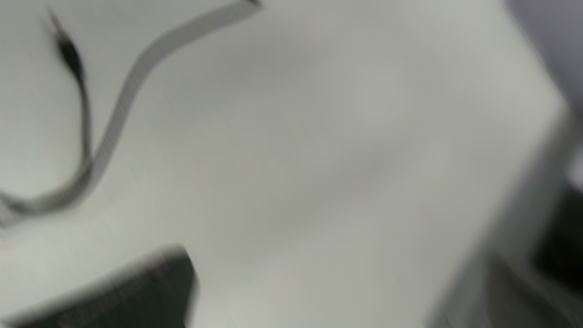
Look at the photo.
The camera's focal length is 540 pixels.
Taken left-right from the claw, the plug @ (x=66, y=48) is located 15.2 cm to the left.
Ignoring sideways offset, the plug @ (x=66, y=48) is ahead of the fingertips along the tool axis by 16.4 cm.
